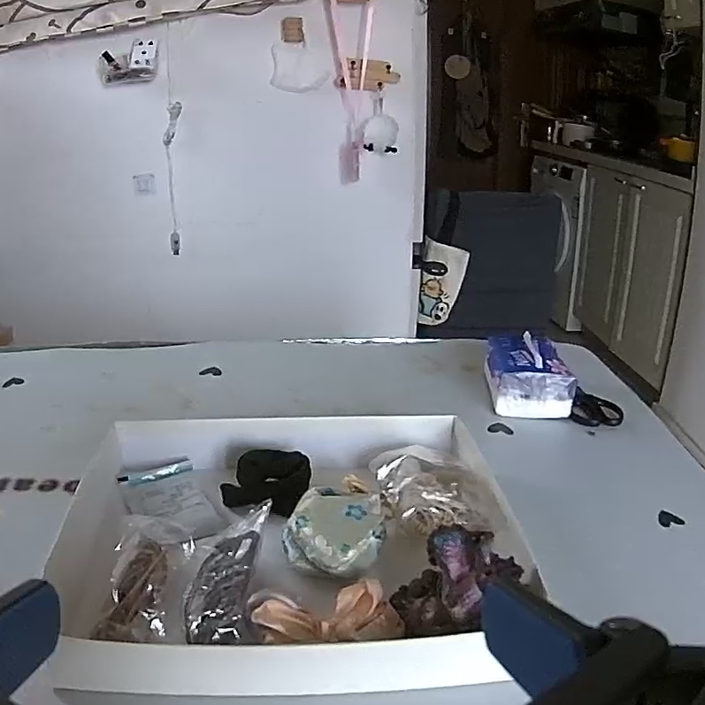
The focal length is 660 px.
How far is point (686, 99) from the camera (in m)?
2.08
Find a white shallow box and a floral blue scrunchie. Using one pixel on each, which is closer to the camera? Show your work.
White shallow box: pixel (281, 671), depth: about 36.0 cm
Floral blue scrunchie: pixel (334, 534), depth: about 44.6 cm
Compare the depths: 36.0 < 44.6
Closer: white shallow box
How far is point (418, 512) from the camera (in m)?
0.48
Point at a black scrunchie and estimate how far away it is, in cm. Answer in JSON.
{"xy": [274, 472], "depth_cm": 54.2}
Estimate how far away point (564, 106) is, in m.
3.21
